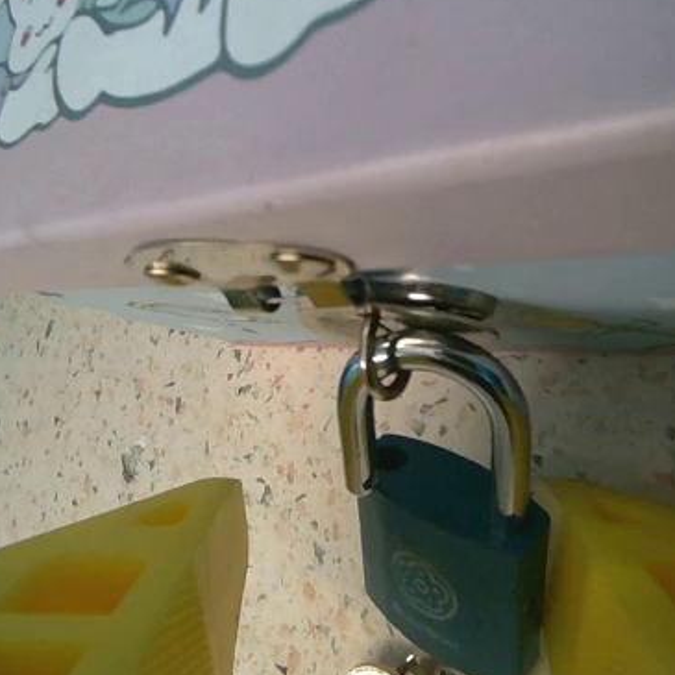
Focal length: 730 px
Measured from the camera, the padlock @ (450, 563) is 3.2 inches away.
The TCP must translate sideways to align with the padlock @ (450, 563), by 0.3 inches to the right.
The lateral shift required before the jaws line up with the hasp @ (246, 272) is 0.5 inches to the left.
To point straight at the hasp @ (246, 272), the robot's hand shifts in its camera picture up.
